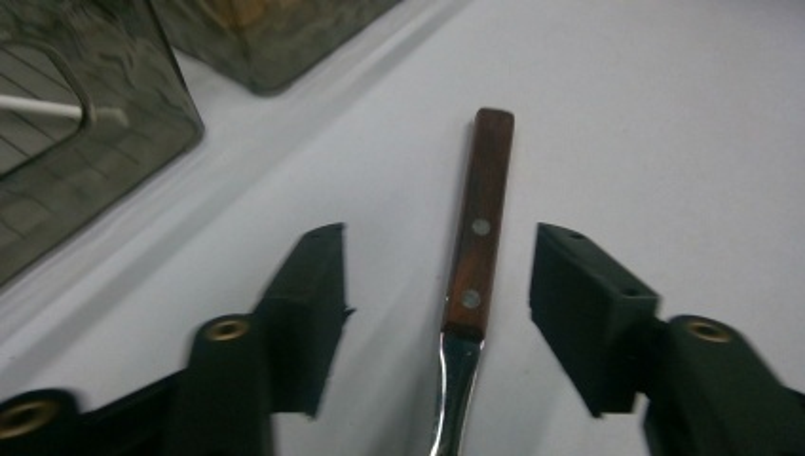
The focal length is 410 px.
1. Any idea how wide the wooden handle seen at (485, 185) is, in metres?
0.013
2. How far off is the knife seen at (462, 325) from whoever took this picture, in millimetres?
121
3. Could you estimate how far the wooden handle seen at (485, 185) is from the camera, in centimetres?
14.9
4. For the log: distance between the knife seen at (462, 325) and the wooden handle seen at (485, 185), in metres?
0.053
